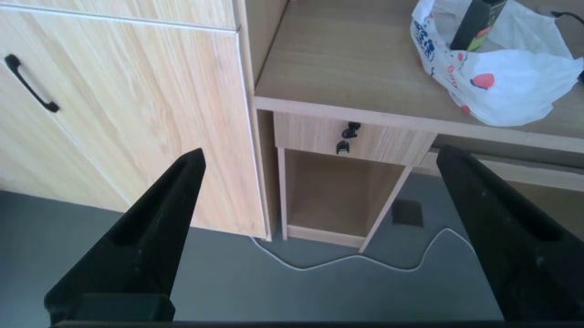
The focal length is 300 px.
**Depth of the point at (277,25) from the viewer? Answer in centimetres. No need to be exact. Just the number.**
59

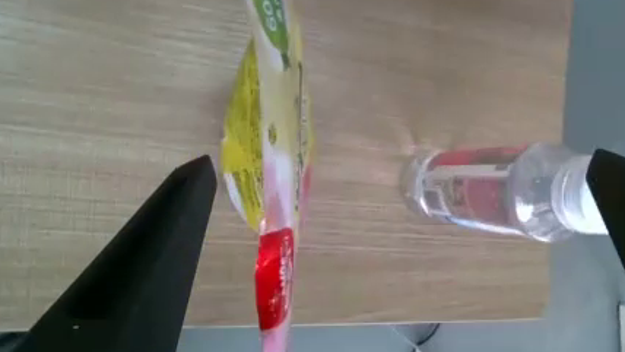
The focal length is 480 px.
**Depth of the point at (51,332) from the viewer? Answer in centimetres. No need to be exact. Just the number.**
7

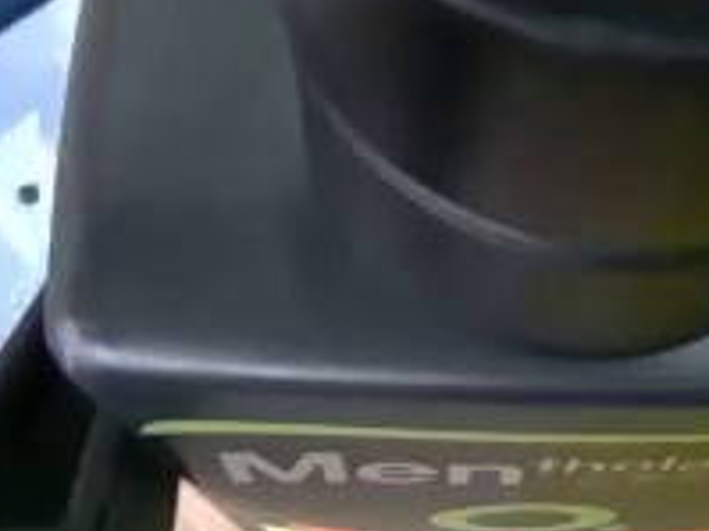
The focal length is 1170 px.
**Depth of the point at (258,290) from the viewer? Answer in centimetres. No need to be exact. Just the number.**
8

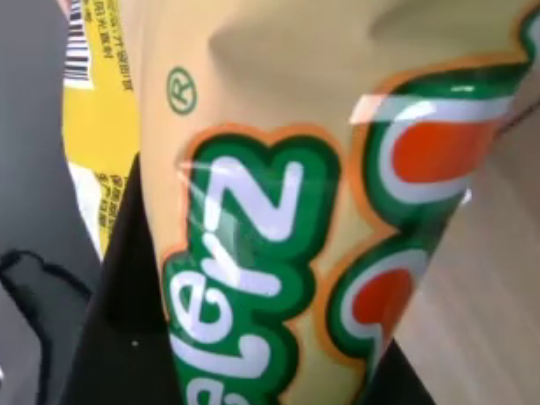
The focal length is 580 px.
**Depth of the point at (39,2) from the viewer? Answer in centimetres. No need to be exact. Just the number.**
126

